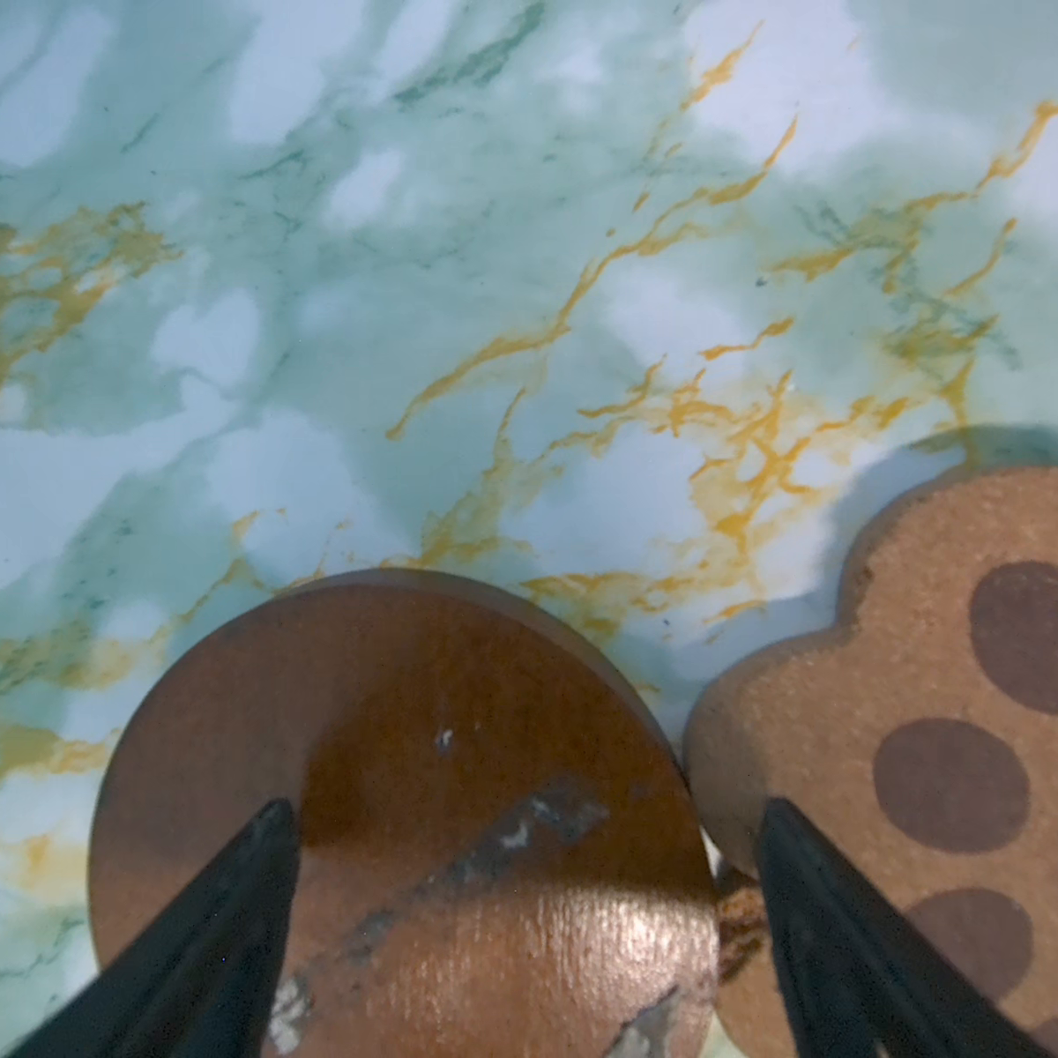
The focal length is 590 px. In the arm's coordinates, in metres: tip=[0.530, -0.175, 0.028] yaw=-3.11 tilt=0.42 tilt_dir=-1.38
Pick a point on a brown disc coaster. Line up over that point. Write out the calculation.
Brown disc coaster: at (446, 713)
Spot straight below the gripper: (514, 824)
Error right in the image ≈ -0.011 m
Error up in the image ≈ 0.017 m
Image right, in the arm's axes = (cos(yaw), sin(yaw)) = (cos(-3.11), sin(-3.11)) = (-1.000, -0.032)
Image up, in the arm's axes = (-sin(yaw), cos(yaw)) = (0.032, -1.000)
Move = error right · image right + error up · image up = -0.011 · (-1.000, -0.032) + 0.017 · (0.032, -1.000) = (0.012, -0.017) m
Goal = tip + move = (0.530, -0.175) + (0.012, -0.017) = (0.542, -0.192) m
Distance to move = √(0.012² + (-0.017)²) = 0.021 m
Already lined up (within 0.02 m)? 0.021 ≥ 0.02, so no
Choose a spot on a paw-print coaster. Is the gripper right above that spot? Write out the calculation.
Paw-print coaster: at (1013, 732)
Spot straight below the gripper: (514, 824)
Error right in the image ≈ 0.079 m
Error up in the image ≈ 0.016 m
Image right, in the arm's axes = (cos(yaw), sin(yaw)) = (cos(-3.11), sin(-3.11)) = (-1.000, -0.032)
Image up, in the arm's axes = (-sin(yaw), cos(yaw)) = (0.032, -1.000)
Move = error right · image right + error up · image up = 0.079 · (-1.000, -0.032) + 0.016 · (0.032, -1.000) = (-0.078, -0.019) m
Goal = tip + move = (0.530, -0.175) + (-0.078, -0.019) = (0.452, -0.194) m
Distance to move = √((-0.078)² + (-0.019)²) = 0.080 m
Lined up (within 0.02 m)? 0.080 ≥ 0.02, so no
